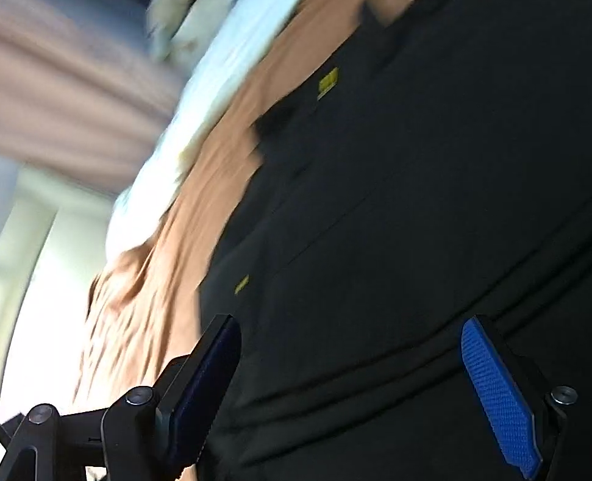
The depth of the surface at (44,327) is 110.3 centimeters.
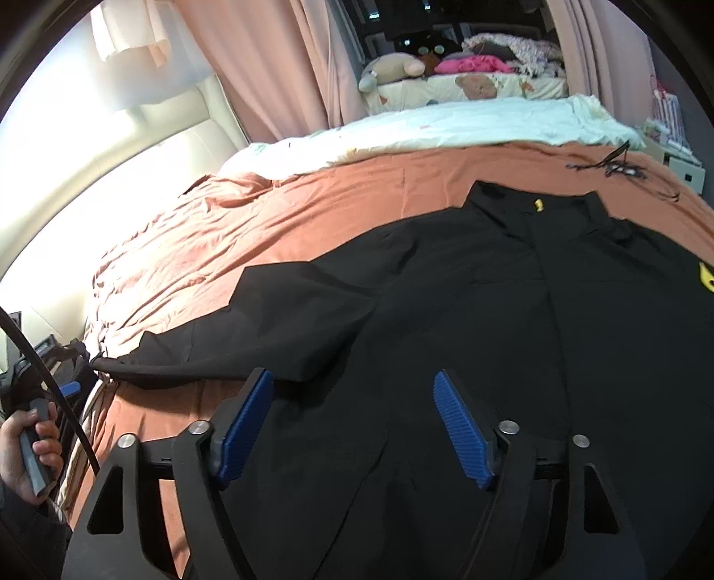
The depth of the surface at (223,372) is 26.4 centimeters.
